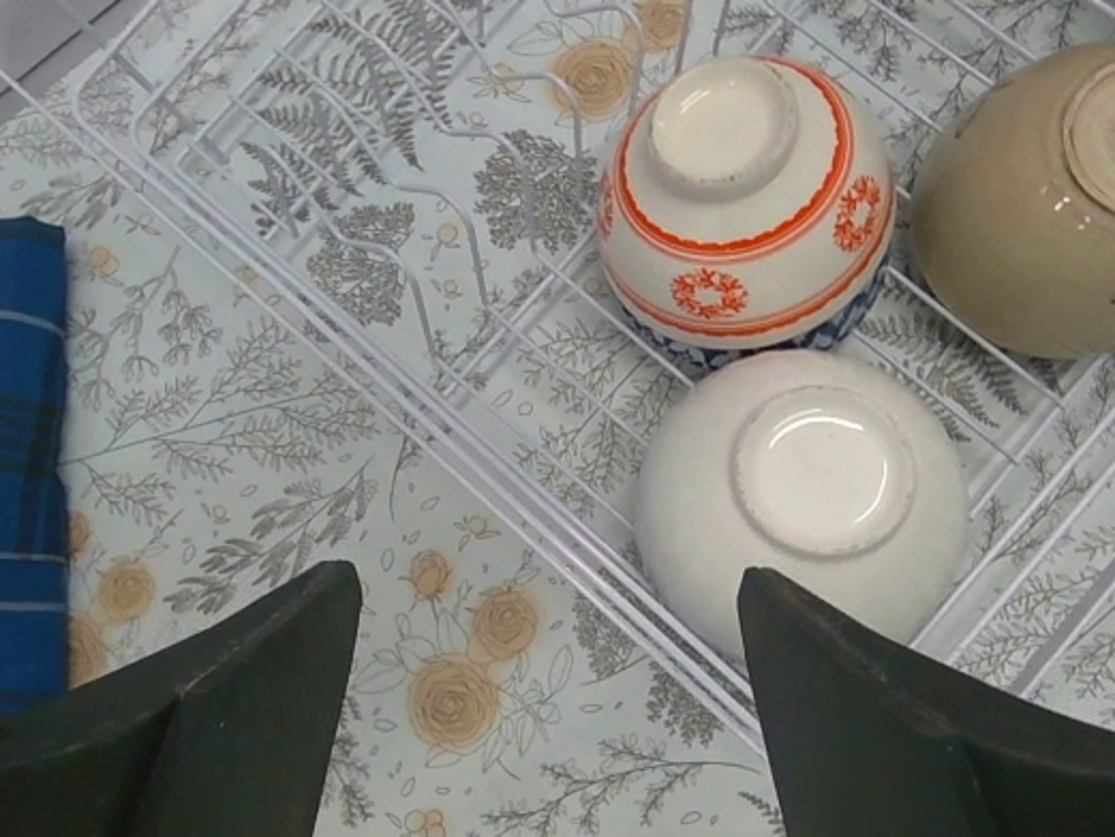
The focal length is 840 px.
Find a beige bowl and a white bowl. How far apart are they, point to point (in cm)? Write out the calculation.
Beige bowl: pixel (1088, 195), depth: about 27.4 cm
White bowl: pixel (801, 465), depth: about 26.0 cm
Difference in the image plane: about 13.4 cm
Depth difference = 27.4 - 26.0 = 1.4 cm
Straight-line distance = sqrt(difference in the image plane^2 + depth difference^2) = sqrt(13.4^2 + 1.4^2) = 13.5 cm
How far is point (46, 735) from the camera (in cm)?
7.3
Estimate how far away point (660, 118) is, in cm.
28.1
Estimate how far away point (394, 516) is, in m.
0.372
